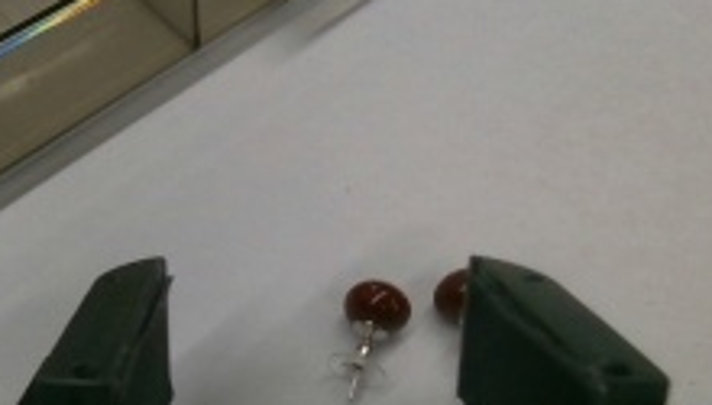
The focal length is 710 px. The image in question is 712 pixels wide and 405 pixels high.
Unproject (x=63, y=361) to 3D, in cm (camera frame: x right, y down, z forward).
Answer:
(-3.0, 1.6, 6.7)

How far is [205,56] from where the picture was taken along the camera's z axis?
0.522 ft

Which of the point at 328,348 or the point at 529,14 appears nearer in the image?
the point at 328,348

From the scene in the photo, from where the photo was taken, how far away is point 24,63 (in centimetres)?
11.9

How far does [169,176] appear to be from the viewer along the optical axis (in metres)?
0.14

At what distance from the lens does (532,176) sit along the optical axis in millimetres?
153

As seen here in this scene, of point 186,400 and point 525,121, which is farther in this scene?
point 525,121

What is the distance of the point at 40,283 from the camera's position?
0.12 metres

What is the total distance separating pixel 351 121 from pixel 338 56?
0.061 ft

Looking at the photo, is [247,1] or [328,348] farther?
[247,1]

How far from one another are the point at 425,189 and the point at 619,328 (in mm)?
44

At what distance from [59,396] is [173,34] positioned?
0.10 m

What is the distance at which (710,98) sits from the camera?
0.17 meters

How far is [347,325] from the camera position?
0.13 metres

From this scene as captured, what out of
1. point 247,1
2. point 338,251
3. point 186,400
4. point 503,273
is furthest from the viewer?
point 247,1

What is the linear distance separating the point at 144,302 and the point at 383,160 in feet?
0.26

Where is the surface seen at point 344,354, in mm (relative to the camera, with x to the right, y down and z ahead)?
(-2, 27, 125)

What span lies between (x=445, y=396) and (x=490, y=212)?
41 mm

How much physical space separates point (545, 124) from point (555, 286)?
0.08 m

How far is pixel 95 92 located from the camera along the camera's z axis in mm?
140

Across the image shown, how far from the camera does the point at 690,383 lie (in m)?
0.13

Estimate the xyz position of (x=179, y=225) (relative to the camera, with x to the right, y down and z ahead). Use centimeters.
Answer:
(-3.5, 0.4, 13.5)

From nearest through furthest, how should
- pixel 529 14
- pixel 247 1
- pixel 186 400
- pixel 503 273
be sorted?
pixel 503 273
pixel 186 400
pixel 247 1
pixel 529 14
